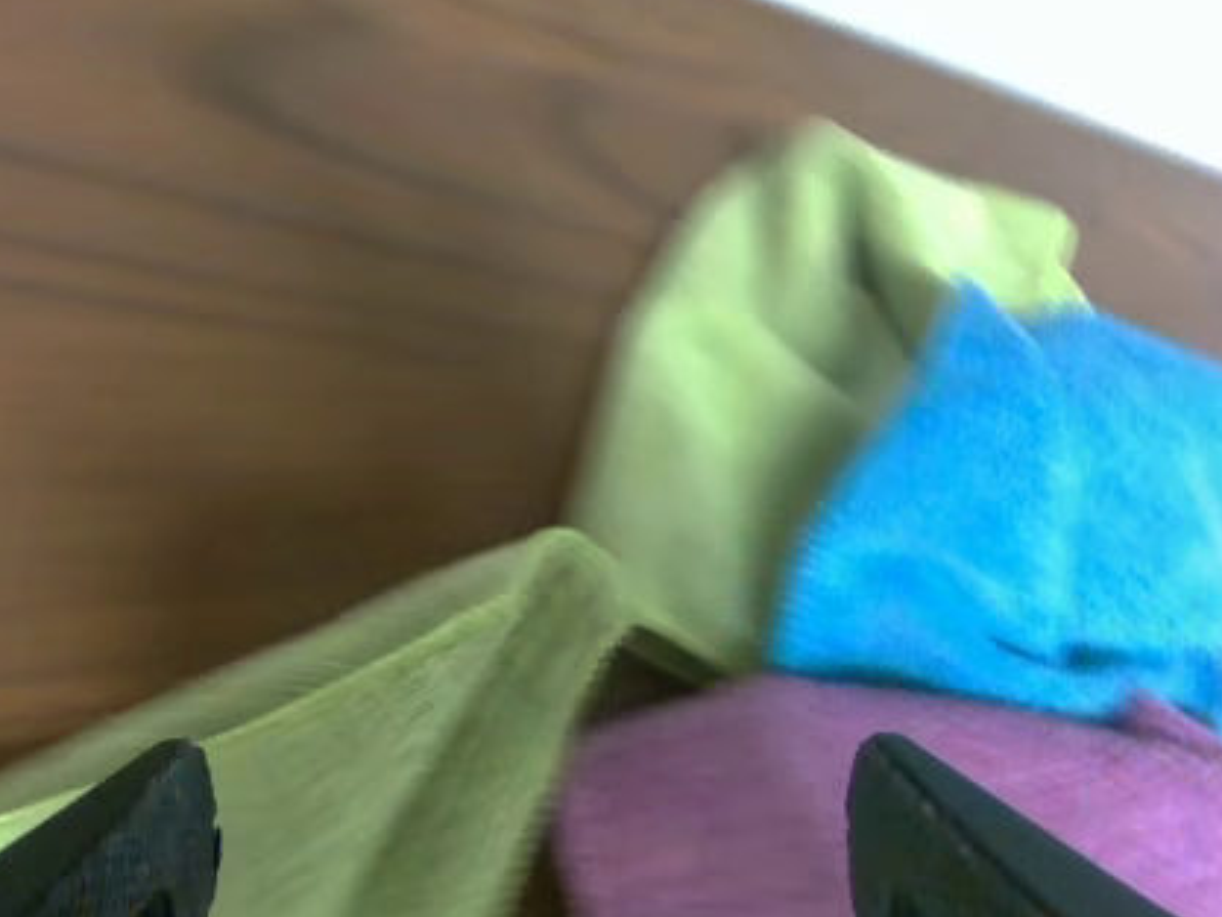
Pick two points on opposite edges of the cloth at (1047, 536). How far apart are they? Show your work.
Real size ≈ 9.1 cm
Edge pixels: (1021, 703), (1083, 315)
Size in the image = √((1083 - 1021)² + (703 - 315)²) = 393 px
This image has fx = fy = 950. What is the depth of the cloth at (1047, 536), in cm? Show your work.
Distance = focal length × real size / size in the image = 950 × 9.1 / 393 = 22.0 cm
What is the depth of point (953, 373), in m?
0.205
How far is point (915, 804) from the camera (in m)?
0.076
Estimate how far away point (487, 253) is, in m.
0.240
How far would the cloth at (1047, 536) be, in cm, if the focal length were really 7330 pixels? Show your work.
Distance = focal length × real size / size in the image = 7330 × 9.1 / 393 = 169.7 cm
